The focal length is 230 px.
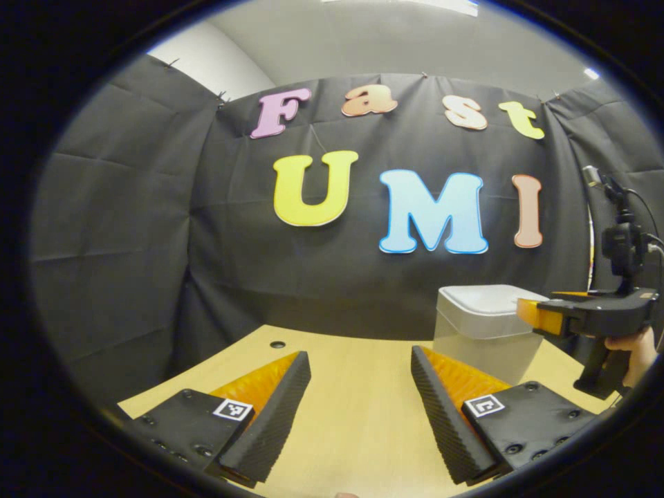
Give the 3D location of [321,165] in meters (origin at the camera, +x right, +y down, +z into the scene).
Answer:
(-0.051, -0.394, 0.863)

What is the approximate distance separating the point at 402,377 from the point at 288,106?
55.06 inches

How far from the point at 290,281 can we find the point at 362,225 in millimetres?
384

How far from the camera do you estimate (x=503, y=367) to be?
0.234 m

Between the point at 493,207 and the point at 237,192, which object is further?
the point at 237,192

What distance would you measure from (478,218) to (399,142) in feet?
1.544

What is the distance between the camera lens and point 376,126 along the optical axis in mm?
814

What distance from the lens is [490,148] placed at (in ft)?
2.277

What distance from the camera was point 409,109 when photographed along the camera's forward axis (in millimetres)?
778

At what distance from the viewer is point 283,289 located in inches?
35.07

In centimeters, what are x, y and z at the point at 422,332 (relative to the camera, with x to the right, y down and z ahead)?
(35.3, 37.5, 76.3)

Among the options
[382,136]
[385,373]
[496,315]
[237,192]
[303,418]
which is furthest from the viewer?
[237,192]

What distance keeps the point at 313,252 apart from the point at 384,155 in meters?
0.529

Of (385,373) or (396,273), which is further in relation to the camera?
(396,273)

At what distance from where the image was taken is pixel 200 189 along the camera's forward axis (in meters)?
1.009

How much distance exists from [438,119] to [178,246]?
4.692ft

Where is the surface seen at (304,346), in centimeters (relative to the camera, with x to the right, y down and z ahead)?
(-10.9, 40.7, 74.7)

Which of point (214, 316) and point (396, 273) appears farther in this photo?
point (214, 316)

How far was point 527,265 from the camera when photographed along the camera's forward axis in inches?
25.73

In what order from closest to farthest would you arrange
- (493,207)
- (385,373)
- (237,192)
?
1. (385,373)
2. (493,207)
3. (237,192)

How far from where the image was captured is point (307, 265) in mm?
867

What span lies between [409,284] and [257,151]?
964 millimetres

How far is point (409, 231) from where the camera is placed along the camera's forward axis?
2.525 feet
